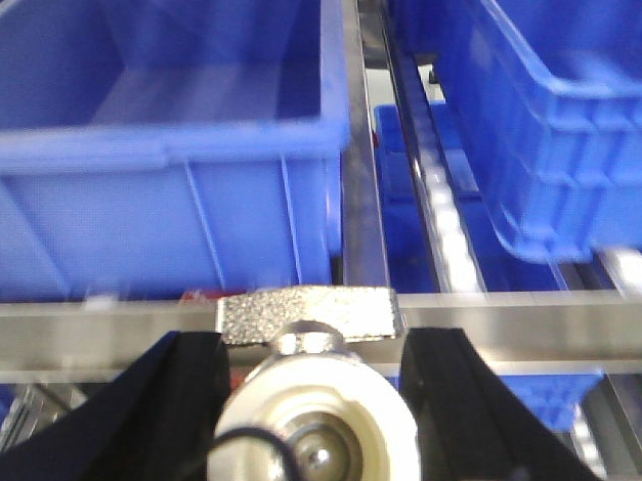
* **the spot at (60,440)-the roller track at (446,230) closer to camera:** The spot at (60,440)
* **depth gap the spot at (292,203) vs the spot at (348,317):** 236 millimeters
* **the spot at (145,142) observed depth:** 315 millimeters
* **depth gap the spot at (114,60) vs the spot at (261,458):** 584 millimeters
* **the spot at (136,470) distance to camera:** 77 millimeters
* **measured distance the spot at (114,60) to the roller track at (446,230):** 504 millimeters
